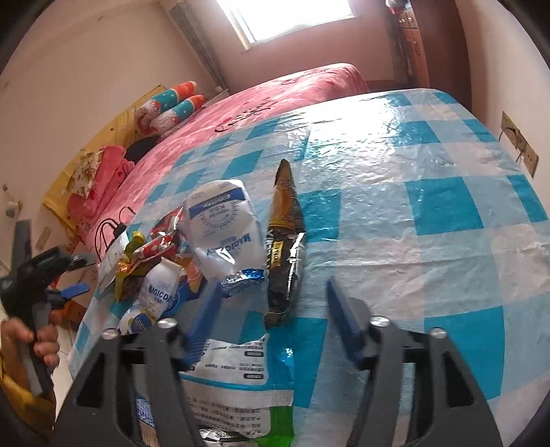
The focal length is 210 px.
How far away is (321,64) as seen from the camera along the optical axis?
182.4 centimetres

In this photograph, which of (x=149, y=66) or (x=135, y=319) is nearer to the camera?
(x=135, y=319)

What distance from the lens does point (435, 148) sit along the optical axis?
0.515ft

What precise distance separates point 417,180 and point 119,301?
34.7 centimetres

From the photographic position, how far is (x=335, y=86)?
794mm

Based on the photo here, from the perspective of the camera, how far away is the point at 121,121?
1.596 metres

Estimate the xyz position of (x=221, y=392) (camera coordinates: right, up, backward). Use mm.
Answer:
(-30, -88, -85)

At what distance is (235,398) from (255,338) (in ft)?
0.150

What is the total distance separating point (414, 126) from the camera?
0.625ft

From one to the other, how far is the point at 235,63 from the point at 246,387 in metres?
3.095

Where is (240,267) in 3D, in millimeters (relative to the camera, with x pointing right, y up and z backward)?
(-25, -27, -138)

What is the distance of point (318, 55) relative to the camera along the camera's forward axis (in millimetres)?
1747

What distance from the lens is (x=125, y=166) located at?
4.607 ft

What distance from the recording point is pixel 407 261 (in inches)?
4.46

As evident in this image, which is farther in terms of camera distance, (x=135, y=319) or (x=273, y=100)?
(x=273, y=100)

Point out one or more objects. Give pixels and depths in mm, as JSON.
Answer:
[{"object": "blue-and-white checked tablecloth", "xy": [429, 212], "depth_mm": 124}, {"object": "black-and-gold sachet", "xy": [285, 241], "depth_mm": 133}, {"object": "table cover", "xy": [429, 164], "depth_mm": 149}, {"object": "white-and-blue packet", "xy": [222, 220], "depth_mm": 152}]

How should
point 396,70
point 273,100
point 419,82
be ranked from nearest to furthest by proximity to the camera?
1. point 273,100
2. point 419,82
3. point 396,70

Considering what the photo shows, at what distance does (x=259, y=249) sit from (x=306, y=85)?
94.5 centimetres
